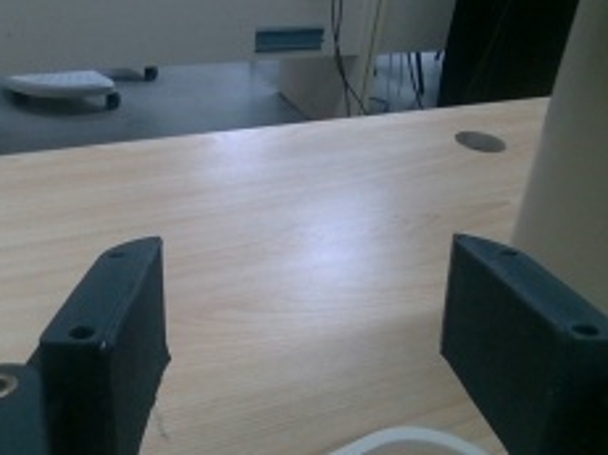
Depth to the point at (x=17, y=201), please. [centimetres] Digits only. 39.0
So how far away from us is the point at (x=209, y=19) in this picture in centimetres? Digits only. 148.3
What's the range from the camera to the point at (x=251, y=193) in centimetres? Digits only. 43.9
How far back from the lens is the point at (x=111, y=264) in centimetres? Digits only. 8.8
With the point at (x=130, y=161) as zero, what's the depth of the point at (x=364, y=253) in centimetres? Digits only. -7.0
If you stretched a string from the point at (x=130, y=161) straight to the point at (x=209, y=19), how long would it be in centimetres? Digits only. 113.8
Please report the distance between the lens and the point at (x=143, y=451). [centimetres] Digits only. 24.0
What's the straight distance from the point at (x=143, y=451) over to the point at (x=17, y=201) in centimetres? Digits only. 23.3
